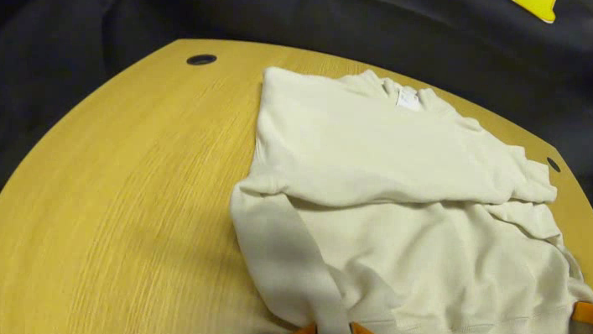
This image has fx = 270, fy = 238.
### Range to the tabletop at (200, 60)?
Roughly 0.410 metres

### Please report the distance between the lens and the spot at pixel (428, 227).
Roughly 0.209 metres

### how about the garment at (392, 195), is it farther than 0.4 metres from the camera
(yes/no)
No

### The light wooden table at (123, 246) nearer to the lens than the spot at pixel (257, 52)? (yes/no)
Yes

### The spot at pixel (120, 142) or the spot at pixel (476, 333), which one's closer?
The spot at pixel (476, 333)

